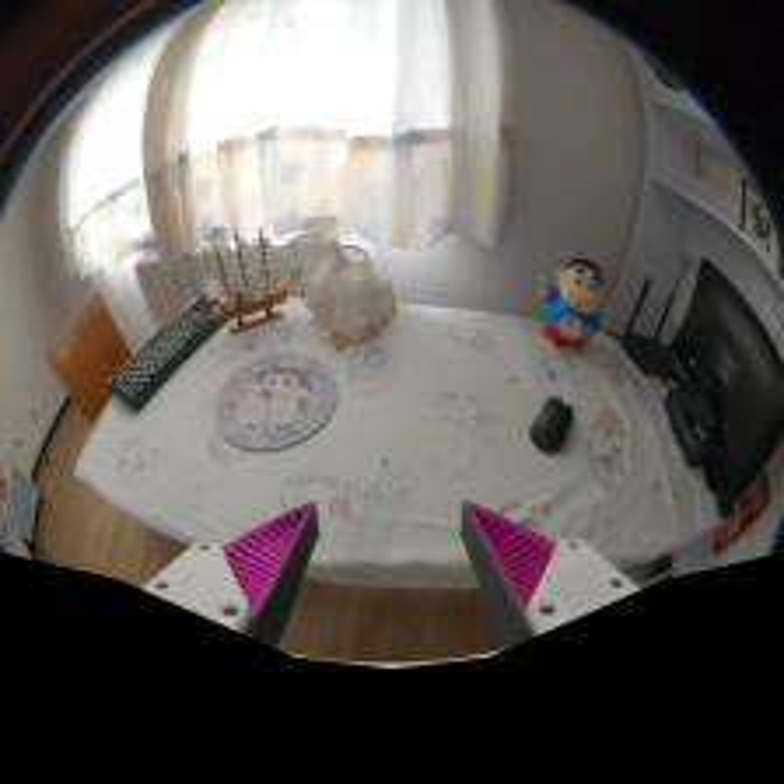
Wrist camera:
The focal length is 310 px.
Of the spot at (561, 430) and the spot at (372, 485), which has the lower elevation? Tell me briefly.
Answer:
The spot at (372, 485) is lower.
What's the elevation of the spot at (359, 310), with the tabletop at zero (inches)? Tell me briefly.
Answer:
It's 2.7 inches up.
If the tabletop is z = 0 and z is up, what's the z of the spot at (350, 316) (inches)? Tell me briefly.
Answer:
It's 2.3 inches up.
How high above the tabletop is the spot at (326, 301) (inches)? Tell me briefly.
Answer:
Its height is 2.9 inches.
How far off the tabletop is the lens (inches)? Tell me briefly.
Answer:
The camera is at 15.3 inches.
